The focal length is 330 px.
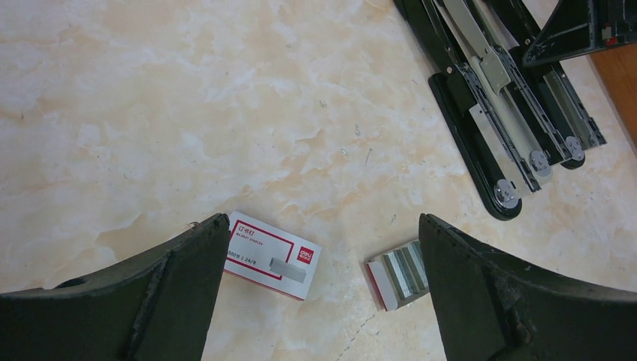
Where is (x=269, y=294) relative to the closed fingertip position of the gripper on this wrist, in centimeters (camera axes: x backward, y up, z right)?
(-7.3, -5.9, -3.8)

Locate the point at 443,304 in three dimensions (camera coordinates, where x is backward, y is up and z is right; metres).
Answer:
(-0.118, -0.045, 0.044)

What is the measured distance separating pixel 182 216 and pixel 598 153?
45.1 centimetres

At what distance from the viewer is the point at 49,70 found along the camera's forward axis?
224mm

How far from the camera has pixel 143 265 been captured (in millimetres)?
88

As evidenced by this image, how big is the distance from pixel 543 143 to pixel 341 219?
22.0cm

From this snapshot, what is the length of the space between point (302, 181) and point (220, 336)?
0.396 ft

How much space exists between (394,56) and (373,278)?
217 mm

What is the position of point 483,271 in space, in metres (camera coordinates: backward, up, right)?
(-0.088, -0.025, 0.044)

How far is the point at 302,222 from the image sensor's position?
0.245 m

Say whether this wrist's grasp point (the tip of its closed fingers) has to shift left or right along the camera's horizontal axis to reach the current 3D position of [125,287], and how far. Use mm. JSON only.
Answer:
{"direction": "left", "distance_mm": 44}

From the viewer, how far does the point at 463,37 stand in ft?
1.207

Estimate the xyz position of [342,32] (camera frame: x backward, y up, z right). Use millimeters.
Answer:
(-316, 144, 19)

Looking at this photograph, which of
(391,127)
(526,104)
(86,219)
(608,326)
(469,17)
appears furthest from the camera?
(469,17)

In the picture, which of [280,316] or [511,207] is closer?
[280,316]

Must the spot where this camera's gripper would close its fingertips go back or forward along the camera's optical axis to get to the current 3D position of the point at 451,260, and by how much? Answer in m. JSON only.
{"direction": "back", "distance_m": 0.038}

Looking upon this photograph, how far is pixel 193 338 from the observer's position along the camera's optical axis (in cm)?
10.8

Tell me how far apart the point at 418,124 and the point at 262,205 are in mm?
167

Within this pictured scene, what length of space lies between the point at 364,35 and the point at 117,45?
21.7 centimetres

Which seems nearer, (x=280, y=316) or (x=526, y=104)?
(x=280, y=316)

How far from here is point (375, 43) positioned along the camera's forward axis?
32.4 cm

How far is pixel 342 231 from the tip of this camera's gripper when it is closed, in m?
0.106

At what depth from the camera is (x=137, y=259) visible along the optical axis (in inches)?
3.64

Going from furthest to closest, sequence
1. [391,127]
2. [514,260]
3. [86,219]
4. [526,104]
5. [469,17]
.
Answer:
[469,17] > [526,104] > [391,127] > [86,219] > [514,260]

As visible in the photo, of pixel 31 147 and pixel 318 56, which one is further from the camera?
pixel 318 56

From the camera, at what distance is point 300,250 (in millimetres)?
227

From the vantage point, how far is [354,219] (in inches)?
10.18
